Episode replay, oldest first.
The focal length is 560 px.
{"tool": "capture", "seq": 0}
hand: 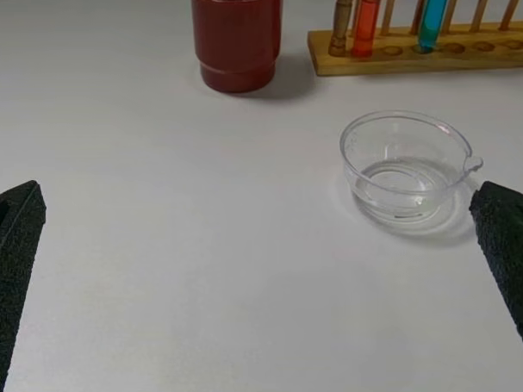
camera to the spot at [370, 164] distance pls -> 0.438 m from the camera.
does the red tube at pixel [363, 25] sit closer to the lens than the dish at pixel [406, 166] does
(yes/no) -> no
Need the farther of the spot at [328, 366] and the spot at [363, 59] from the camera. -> My answer is the spot at [363, 59].
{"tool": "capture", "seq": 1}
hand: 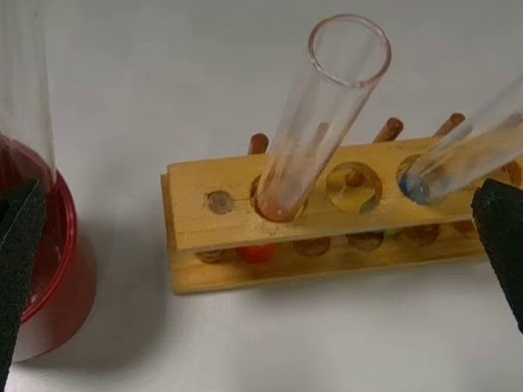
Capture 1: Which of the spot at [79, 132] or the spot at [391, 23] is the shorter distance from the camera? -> The spot at [79, 132] is in front.
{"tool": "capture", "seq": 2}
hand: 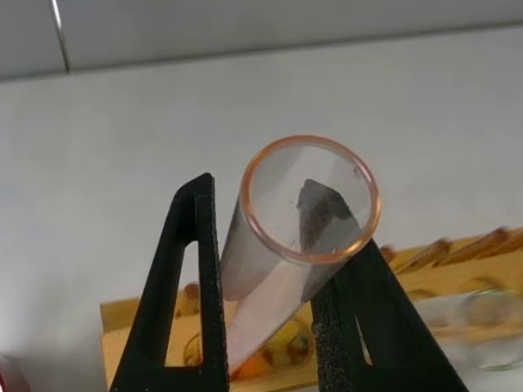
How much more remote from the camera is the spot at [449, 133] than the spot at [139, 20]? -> By about 0.055 m.
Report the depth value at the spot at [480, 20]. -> It's roughly 0.442 m from the lens.
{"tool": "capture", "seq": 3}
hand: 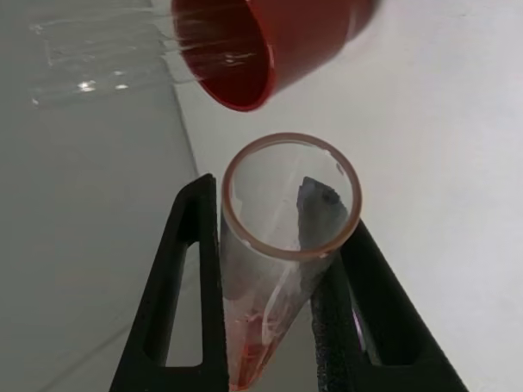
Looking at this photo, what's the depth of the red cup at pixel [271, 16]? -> I'd say 0.275 m.
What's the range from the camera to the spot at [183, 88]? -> 0.551 m from the camera.
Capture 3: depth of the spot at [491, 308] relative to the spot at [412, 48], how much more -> 0.059 m more distance.
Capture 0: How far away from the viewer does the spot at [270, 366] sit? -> That's 0.313 m.
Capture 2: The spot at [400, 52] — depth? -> 0.418 m, roughly.
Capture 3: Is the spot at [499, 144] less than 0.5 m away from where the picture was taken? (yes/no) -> yes
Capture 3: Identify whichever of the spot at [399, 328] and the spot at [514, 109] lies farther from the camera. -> That's the spot at [514, 109].
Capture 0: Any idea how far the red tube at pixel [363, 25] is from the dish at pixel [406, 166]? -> I'd say 0.158 m.
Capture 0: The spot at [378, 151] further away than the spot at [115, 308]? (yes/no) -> yes
